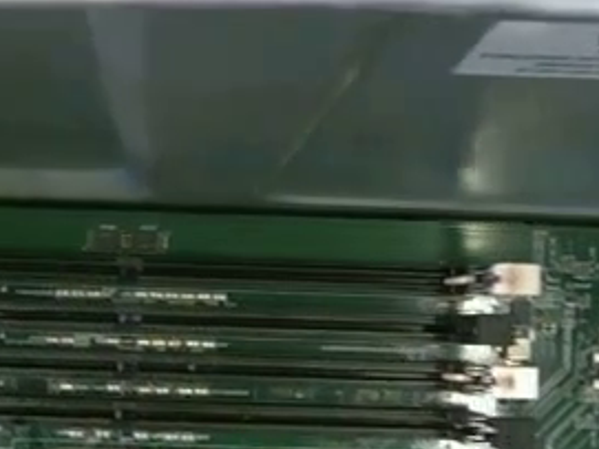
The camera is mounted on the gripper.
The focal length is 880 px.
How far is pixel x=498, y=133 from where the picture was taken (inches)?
I'd say 5.1 in.
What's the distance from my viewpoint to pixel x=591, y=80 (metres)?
That's 0.101 m.
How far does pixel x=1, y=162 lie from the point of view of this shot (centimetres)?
17.1 cm from the camera.
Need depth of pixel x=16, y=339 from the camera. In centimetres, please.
Looks like 18.1 cm.
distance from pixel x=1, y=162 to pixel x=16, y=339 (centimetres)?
About 3.9 cm, straight-line.
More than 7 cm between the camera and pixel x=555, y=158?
Yes
